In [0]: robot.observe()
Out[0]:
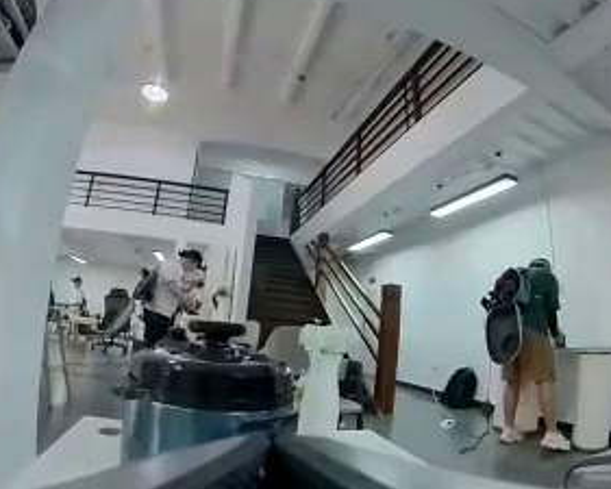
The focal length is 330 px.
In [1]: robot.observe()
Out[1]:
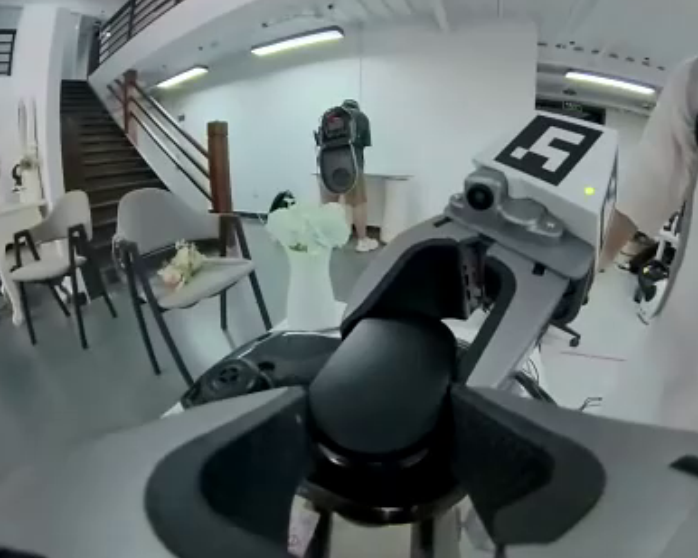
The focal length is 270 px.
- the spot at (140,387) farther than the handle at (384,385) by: 1.0 m.
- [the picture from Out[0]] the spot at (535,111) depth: 2.4 m.
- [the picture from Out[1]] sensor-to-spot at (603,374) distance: 1.3 m.
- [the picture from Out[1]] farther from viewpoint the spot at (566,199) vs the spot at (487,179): The spot at (487,179).
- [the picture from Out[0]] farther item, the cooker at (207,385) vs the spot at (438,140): The spot at (438,140).
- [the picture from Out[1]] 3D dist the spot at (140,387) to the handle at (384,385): 1.5 m.
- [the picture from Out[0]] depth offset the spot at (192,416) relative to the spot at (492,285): -3.2 m.
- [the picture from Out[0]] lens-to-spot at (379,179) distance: 3.8 m.
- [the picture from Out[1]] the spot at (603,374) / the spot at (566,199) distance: 2.1 m.
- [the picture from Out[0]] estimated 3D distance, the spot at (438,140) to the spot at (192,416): 3.1 m.
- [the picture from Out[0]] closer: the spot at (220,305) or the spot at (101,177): The spot at (220,305).
